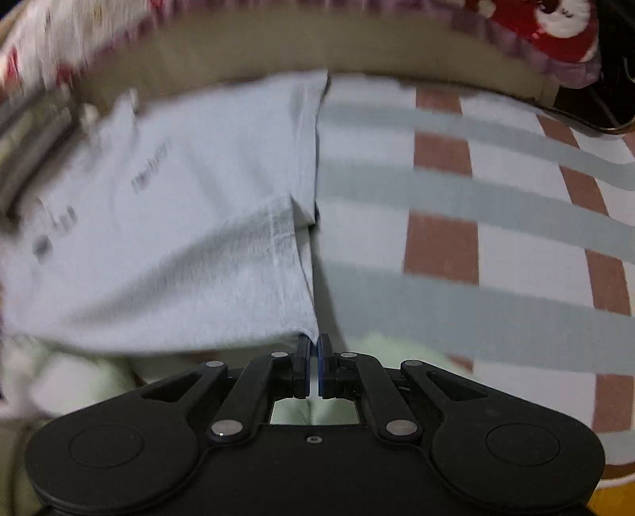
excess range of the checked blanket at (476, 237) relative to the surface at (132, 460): 20 centimetres
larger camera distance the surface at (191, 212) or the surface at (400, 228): The surface at (191, 212)
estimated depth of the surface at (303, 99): 39 centimetres
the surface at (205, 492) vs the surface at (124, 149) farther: The surface at (124, 149)
